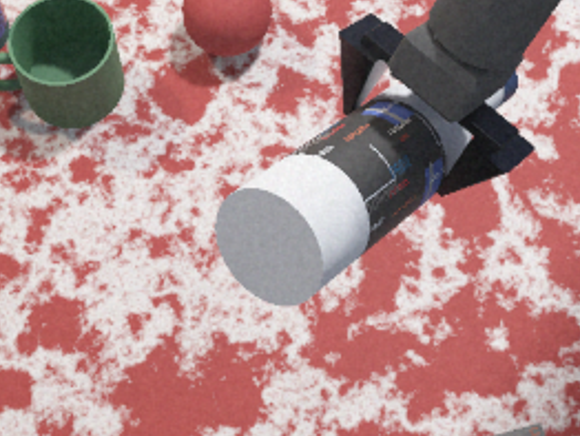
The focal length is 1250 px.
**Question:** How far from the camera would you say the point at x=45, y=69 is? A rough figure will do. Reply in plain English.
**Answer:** Looks like 109 cm.

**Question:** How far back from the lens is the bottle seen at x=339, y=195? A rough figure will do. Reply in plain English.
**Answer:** I'd say 57 cm.

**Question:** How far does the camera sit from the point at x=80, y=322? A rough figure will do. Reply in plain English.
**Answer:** About 100 cm.

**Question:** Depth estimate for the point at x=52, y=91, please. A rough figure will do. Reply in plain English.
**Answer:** Its depth is about 102 cm.

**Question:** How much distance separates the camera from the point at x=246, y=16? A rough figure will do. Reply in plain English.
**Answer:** That's 105 cm.

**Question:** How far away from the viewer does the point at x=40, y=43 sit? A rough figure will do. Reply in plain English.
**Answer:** It's 109 cm away.

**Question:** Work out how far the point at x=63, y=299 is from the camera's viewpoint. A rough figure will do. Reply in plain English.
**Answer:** About 101 cm from the camera.

